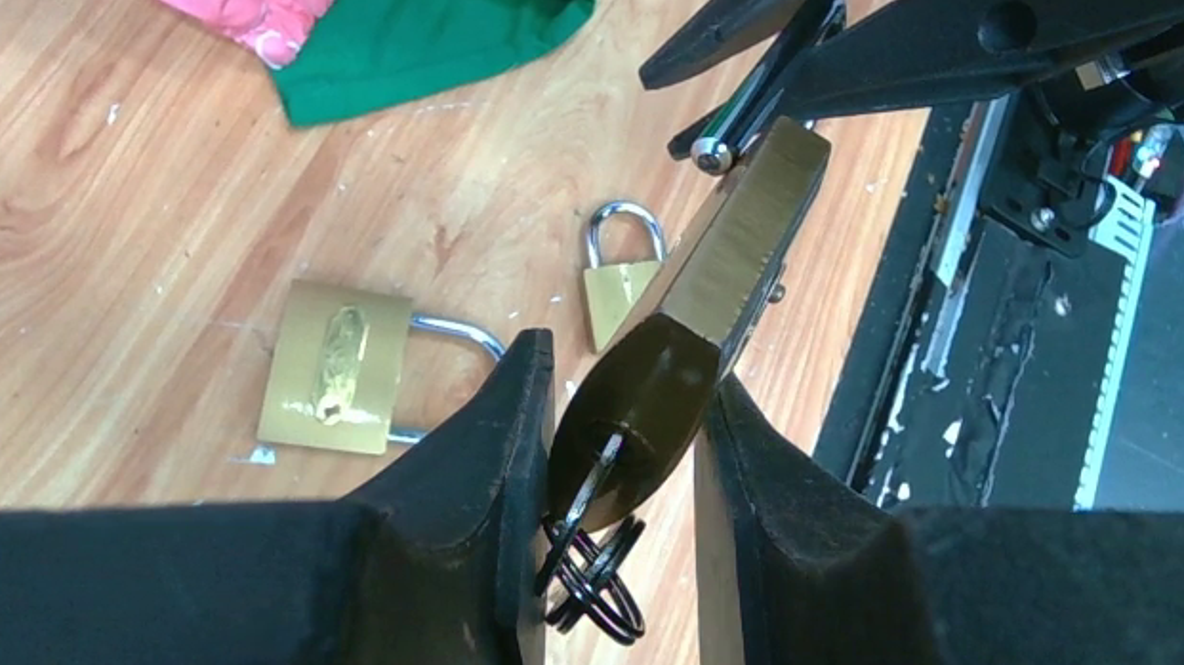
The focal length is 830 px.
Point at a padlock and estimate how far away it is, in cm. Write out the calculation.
Position in the image: (344, 326)
Opposite edges: (370, 452), (396, 296)
Size in the image = sqrt((396 - 370)^2 + (452 - 296)^2) = 158 px
True size ≈ 6.5 cm
Distance = focal length * true size / size in the image = 830 * 6.5 / 158 = 34.1 cm
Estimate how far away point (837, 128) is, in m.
0.45
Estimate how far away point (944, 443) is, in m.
0.42
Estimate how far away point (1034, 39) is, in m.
0.12
